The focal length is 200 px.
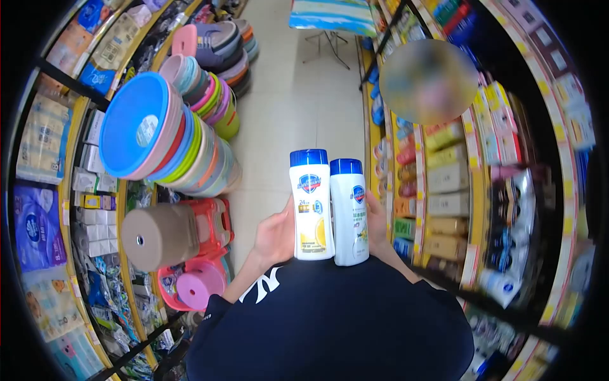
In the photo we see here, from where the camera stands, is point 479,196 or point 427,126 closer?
point 479,196

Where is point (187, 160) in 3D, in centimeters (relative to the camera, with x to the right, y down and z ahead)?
(-42.0, -12.8, 61.3)

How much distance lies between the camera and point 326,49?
1326 mm

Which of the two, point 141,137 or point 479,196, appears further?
point 141,137

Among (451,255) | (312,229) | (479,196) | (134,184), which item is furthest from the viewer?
(134,184)

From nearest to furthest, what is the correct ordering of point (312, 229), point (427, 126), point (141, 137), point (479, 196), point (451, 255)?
point (312, 229), point (479, 196), point (451, 255), point (141, 137), point (427, 126)

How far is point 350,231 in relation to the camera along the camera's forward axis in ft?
0.856

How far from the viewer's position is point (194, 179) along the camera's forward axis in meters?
0.741

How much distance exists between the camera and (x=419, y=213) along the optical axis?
23.85 inches

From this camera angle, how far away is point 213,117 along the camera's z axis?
3.070 ft

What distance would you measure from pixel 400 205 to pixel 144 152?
3.161 feet

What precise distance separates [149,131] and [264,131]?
0.969 meters

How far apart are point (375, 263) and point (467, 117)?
1.500 ft

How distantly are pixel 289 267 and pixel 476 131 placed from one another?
53.5 cm

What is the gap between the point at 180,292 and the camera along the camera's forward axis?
792 mm

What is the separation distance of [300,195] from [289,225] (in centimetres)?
5.3

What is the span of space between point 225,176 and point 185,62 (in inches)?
24.62

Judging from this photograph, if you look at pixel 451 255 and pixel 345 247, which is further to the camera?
pixel 451 255

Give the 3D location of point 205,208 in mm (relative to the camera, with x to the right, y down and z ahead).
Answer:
(-529, 71, 977)

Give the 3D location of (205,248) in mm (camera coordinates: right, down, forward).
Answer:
(-518, 287, 930)

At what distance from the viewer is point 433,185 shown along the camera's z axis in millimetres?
547

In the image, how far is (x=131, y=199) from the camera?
716 millimetres

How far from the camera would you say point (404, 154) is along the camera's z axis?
31.26 inches
